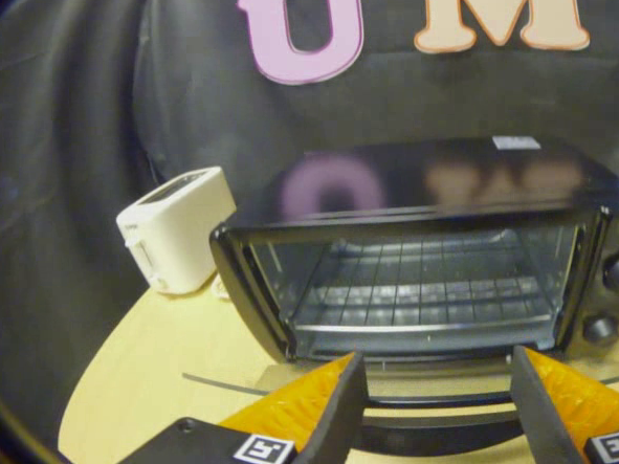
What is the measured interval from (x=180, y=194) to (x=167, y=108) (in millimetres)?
433

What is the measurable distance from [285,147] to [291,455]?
2.365 feet

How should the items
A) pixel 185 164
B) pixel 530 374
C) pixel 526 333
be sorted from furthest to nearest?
pixel 185 164
pixel 526 333
pixel 530 374

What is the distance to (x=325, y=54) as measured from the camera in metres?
0.60

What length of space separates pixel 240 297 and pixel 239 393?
0.475ft

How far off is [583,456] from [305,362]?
0.29 m

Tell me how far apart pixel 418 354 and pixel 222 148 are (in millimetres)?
687

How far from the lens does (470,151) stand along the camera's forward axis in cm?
30.1

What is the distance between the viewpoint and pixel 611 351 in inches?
8.96

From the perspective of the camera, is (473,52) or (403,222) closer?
(403,222)

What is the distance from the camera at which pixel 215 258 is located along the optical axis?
0.882 feet

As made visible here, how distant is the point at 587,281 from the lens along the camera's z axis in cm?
18.1

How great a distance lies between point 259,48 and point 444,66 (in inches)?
15.48

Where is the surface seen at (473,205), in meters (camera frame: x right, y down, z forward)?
(0.102, -0.019, 0.196)

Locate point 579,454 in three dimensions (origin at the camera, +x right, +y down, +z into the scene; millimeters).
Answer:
(55, 64, 46)

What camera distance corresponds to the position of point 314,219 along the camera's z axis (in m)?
0.23

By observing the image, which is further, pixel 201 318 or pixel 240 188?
pixel 240 188

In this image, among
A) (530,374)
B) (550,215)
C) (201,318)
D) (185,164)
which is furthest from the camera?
(185,164)

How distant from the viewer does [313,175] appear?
0.32 meters

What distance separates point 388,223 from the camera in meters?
0.21

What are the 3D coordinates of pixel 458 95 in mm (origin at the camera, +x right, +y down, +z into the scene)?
(260, -300, 557)

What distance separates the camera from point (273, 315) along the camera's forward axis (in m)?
0.30
